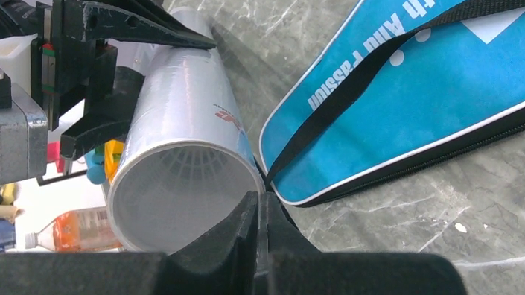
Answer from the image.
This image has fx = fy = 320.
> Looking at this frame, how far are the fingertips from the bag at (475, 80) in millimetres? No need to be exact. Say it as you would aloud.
One hundred sixty millimetres
